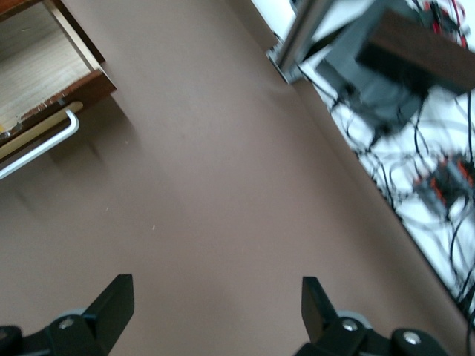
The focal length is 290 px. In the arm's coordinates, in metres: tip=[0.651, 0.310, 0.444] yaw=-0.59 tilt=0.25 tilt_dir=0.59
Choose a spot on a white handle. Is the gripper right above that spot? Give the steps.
White handle: at (73, 126)
Where the gripper would land: (212, 231)
Error right in the image ~ -0.221 m
Error up in the image ~ 0.178 m
Image right, in the arm's axes = (cos(yaw), sin(yaw)) = (cos(-0.59), sin(-0.59)) = (0.831, -0.556)
Image up, in the arm's axes = (-sin(yaw), cos(yaw)) = (0.556, 0.831)
Move = error right * image right + error up * image up = -0.221 * (0.831, -0.556) + 0.178 * (0.556, 0.831) = (-0.085, 0.271) m
Target = tip + move = (0.651, 0.310) + (-0.085, 0.271) = (0.566, 0.581) m
Length of the move = sqrt((-0.085)**2 + 0.271**2) = 0.284 m
Lined up (within 0.02 m)? 0.284 >= 0.02, so no
